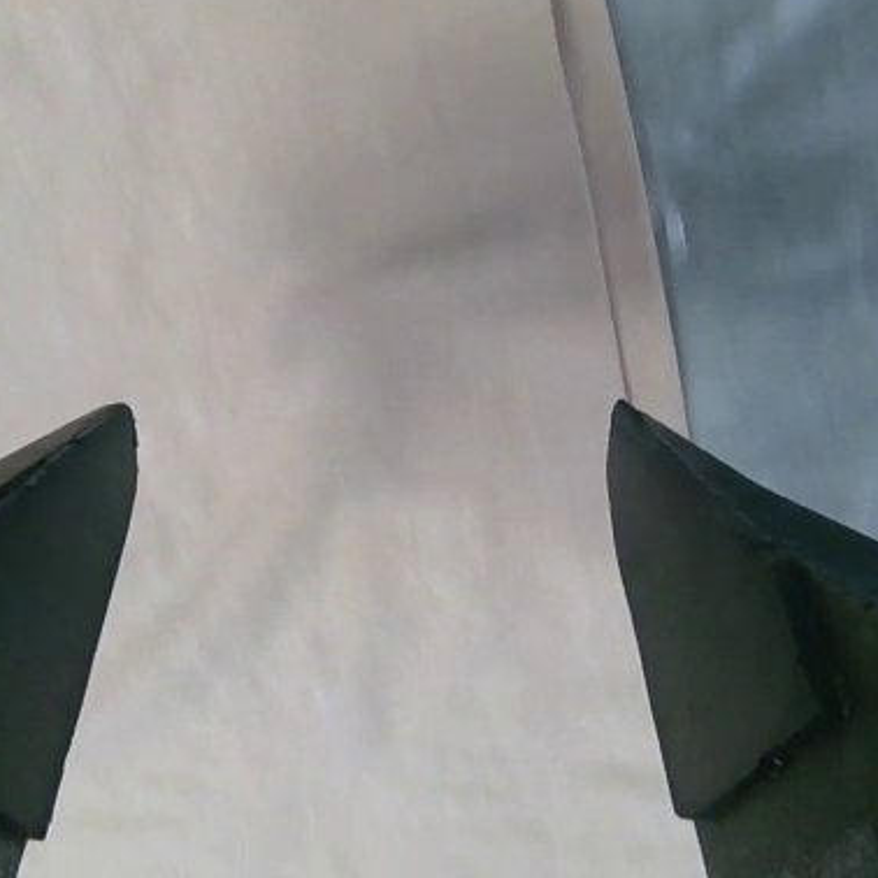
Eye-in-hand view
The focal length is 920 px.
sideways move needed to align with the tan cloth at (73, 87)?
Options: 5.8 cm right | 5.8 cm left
5.8 cm left
